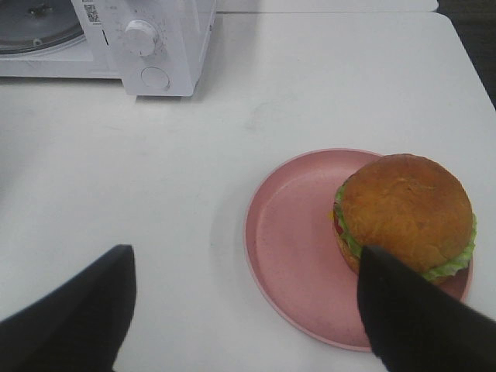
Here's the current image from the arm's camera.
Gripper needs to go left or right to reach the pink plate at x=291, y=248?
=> right
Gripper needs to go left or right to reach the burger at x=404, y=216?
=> right
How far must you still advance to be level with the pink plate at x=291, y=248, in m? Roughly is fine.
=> 0.23 meters
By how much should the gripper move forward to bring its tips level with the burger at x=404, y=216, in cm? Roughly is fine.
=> 16 centimeters
